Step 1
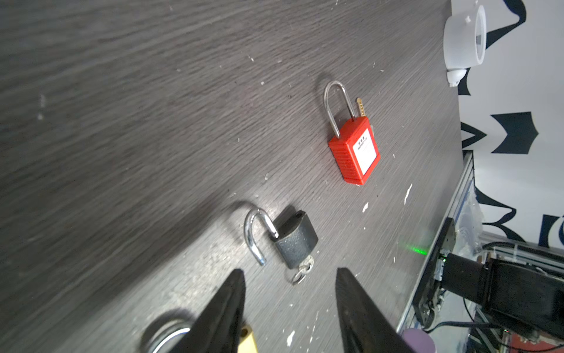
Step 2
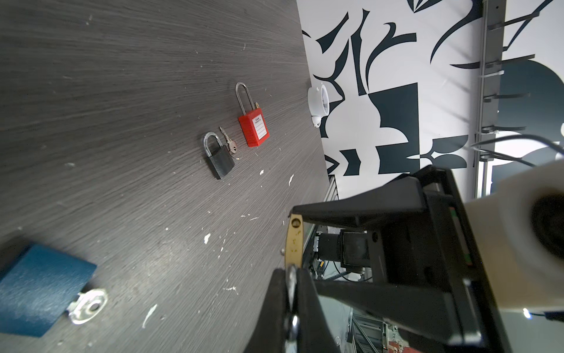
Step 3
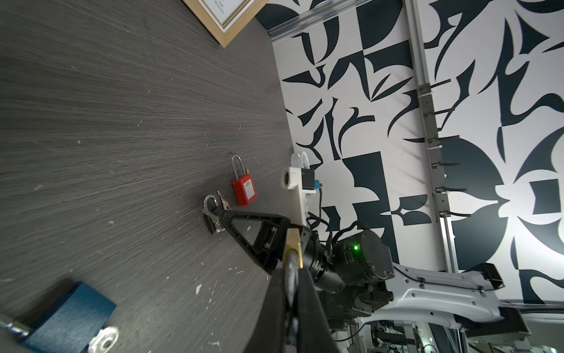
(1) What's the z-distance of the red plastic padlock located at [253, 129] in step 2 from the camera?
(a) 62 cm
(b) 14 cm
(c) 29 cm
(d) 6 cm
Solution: c
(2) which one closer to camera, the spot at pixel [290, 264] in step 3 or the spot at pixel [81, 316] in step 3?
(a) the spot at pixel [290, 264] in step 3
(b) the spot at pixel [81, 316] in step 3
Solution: a
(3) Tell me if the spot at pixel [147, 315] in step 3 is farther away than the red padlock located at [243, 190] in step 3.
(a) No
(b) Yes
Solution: a
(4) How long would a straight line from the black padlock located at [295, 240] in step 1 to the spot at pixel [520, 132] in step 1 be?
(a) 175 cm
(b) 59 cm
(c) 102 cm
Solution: b
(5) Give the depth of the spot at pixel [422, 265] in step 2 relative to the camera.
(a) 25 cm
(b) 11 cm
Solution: b
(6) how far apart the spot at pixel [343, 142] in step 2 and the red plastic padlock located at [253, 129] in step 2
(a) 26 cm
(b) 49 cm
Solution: b
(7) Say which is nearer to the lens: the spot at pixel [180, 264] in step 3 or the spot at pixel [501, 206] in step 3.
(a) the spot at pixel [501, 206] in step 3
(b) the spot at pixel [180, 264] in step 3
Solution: b
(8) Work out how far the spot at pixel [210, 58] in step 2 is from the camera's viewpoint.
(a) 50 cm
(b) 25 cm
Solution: b
